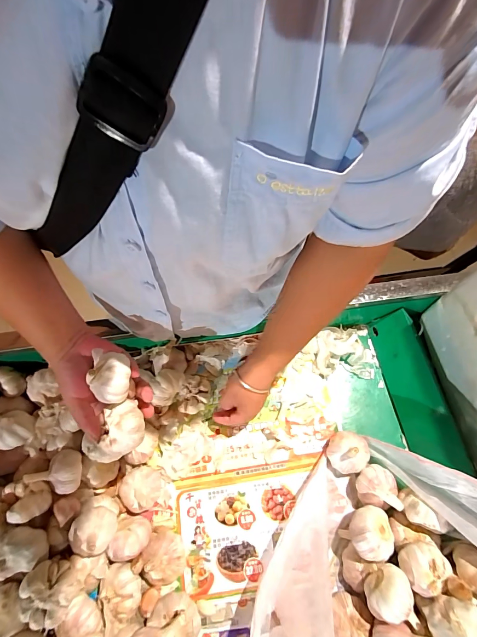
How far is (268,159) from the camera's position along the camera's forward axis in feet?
0.55

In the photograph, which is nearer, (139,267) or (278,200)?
(278,200)

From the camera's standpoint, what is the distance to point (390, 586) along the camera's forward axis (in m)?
0.34

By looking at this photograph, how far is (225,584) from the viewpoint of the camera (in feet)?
1.33

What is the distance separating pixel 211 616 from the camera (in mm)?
395

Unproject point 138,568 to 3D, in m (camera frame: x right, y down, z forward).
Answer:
(-0.122, 0.304, 0.385)

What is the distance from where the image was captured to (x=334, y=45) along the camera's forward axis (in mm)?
138

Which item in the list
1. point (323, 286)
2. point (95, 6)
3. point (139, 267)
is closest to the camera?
point (95, 6)

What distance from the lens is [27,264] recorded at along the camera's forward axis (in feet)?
1.03

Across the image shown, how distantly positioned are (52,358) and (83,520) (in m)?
0.20

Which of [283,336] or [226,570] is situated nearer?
[283,336]

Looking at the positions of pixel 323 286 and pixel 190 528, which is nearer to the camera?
pixel 323 286

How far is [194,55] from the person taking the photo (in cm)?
14.6

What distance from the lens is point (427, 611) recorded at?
35.2cm

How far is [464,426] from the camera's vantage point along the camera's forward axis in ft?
1.53

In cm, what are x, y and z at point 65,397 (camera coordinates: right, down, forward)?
(-18.3, 8.3, 33.5)

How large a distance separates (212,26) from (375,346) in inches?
19.48

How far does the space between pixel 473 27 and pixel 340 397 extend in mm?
445

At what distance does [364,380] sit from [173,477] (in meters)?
0.33

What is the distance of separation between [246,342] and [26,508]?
356mm

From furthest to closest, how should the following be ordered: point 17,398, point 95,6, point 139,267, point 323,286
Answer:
1. point 17,398
2. point 323,286
3. point 139,267
4. point 95,6

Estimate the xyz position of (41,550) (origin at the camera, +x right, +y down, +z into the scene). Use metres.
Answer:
(-0.229, 0.270, 0.367)

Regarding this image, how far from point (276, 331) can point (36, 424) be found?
1.150 ft
